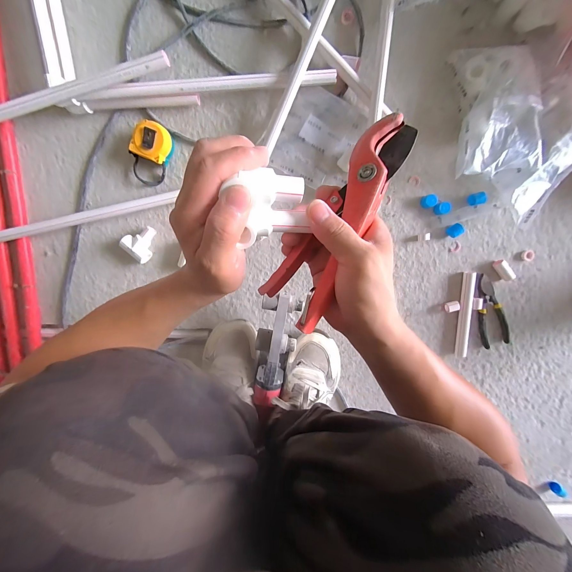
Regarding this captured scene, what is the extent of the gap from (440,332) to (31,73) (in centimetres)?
92.9

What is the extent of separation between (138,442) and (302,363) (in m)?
0.399

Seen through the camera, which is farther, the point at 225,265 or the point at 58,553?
the point at 225,265

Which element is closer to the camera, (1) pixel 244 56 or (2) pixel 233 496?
(2) pixel 233 496

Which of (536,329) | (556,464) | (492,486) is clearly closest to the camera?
(492,486)

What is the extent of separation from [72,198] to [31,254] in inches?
5.61

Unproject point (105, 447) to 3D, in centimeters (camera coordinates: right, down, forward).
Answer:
(-7.7, 6.9, 10.9)

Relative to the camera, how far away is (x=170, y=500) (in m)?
0.119

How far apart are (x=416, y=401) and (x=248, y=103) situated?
0.545 m

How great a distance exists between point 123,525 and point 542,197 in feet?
2.222

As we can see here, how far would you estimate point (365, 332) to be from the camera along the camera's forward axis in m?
0.234

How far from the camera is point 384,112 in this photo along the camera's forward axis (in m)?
0.433

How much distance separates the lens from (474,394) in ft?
0.867

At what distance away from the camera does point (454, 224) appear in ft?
1.637

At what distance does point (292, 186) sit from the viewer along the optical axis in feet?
0.687

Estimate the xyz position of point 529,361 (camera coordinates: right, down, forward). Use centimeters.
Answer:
(53.2, 16.4, 55.8)

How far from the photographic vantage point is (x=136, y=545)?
103 millimetres

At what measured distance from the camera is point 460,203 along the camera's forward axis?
0.496m

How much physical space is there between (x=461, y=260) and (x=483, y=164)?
18.0 cm

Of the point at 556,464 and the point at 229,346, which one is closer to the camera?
the point at 229,346

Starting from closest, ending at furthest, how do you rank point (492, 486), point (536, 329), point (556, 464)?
point (492, 486) < point (536, 329) < point (556, 464)

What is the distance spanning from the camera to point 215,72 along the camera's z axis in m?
0.464

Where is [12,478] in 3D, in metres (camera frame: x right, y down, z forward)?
(-0.102, 0.072, 0.096)
